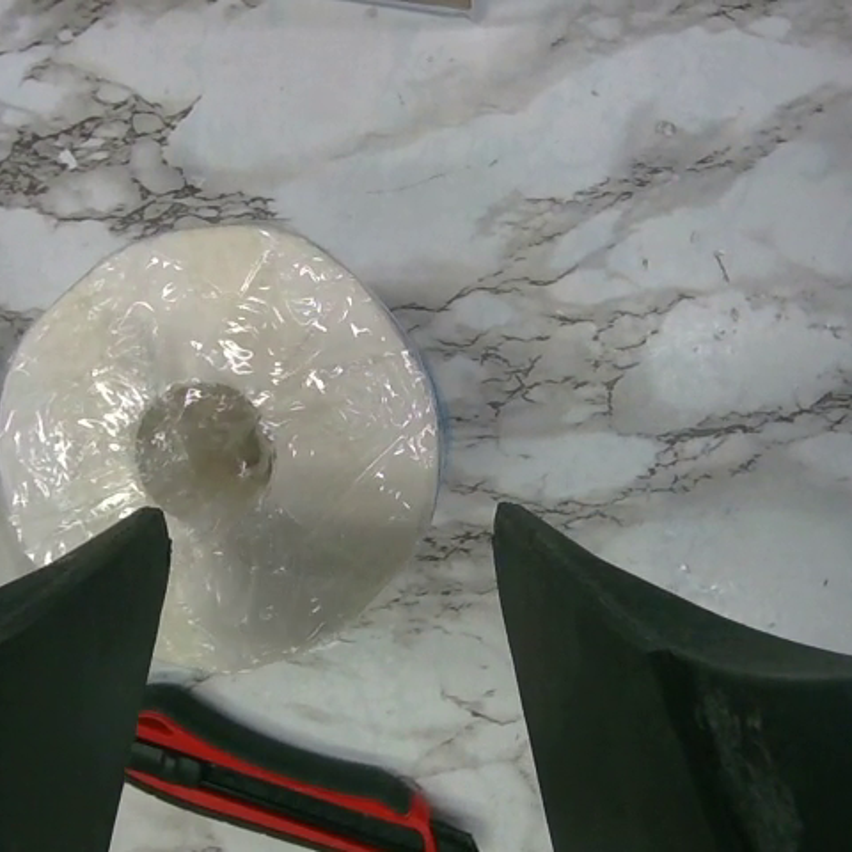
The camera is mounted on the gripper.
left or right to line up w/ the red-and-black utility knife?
left
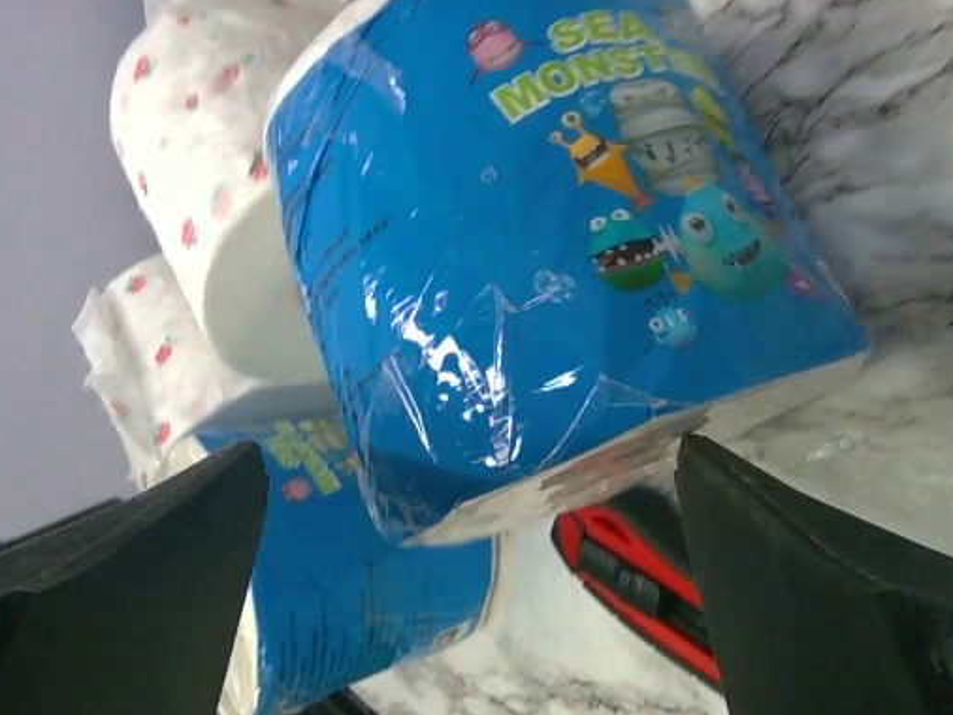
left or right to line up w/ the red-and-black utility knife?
right
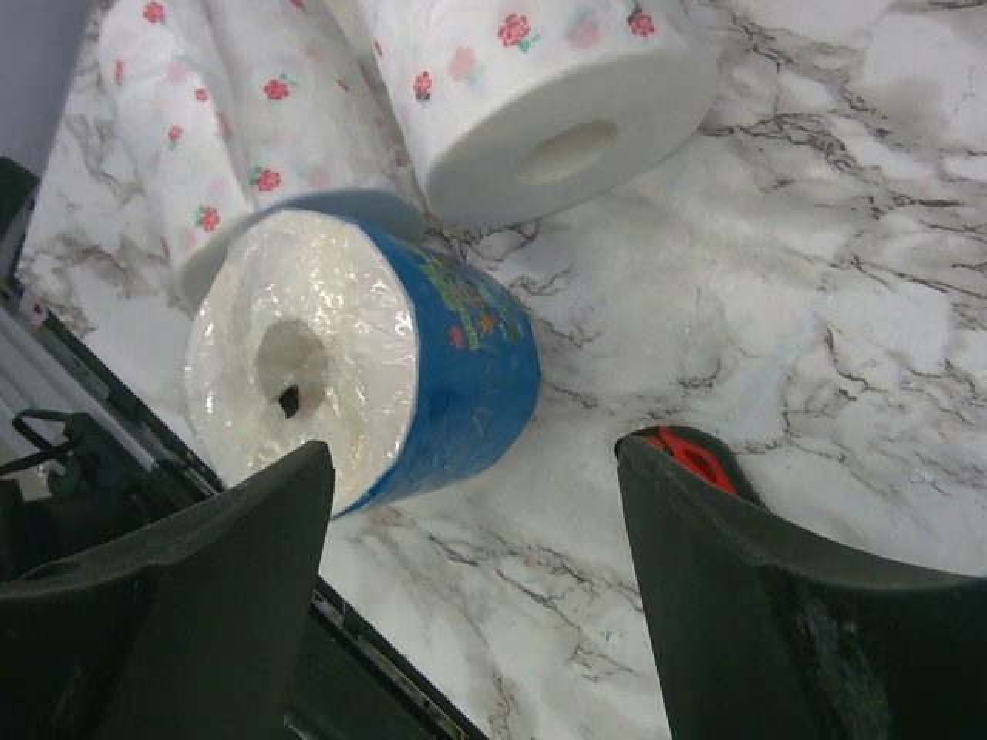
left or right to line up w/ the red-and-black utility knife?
right
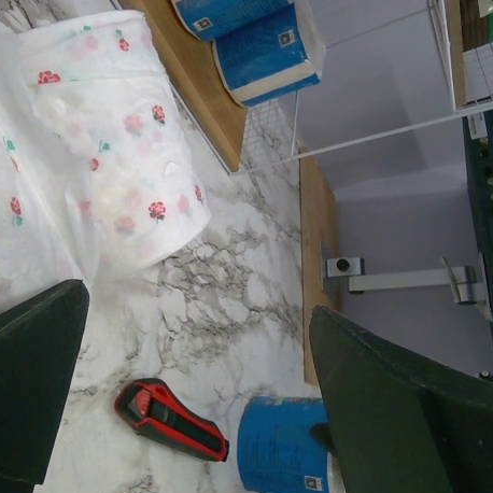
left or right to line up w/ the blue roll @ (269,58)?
right
